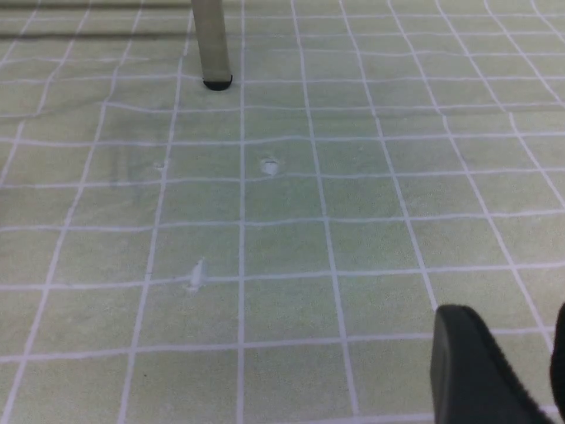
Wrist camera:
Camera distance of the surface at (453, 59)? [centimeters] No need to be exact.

49 cm

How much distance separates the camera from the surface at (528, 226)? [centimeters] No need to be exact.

33 cm

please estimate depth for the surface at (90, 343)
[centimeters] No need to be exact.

27 cm

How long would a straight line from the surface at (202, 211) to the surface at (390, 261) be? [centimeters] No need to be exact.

12 cm

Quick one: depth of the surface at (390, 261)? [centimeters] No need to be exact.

31 cm

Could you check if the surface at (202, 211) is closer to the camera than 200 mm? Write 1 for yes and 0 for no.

0

